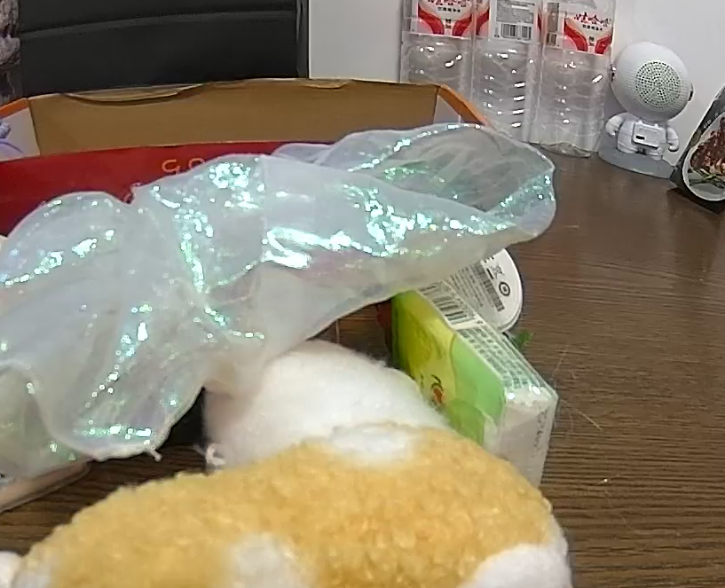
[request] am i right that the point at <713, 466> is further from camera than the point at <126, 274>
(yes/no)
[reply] yes
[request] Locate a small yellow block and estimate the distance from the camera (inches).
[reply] I don't see the small yellow block anywhere in the frame.
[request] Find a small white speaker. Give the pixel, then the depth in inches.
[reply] <650, 104>, 23.2 in
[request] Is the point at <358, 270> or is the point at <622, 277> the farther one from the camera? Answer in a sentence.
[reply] The point at <622, 277> is further.
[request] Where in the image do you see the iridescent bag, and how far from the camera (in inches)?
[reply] <217, 281>, 5.4 in
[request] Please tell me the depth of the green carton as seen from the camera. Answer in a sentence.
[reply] That's 6.3 in.
